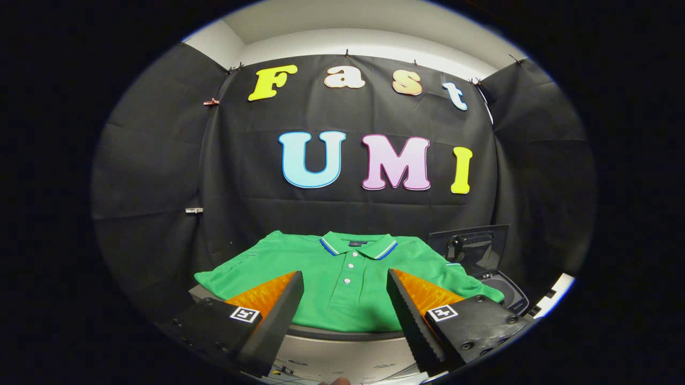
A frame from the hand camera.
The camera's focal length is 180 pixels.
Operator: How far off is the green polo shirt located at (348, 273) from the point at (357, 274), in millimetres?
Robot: About 12 millimetres.
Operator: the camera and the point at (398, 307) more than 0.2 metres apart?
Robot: no
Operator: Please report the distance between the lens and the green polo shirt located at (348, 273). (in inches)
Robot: Close to 9.1 inches.
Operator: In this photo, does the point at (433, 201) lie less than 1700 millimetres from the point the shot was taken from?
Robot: yes
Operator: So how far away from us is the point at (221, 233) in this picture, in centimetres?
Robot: It's about 79.3 centimetres away.
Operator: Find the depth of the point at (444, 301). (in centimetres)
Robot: Somewhere near 8.0 centimetres.
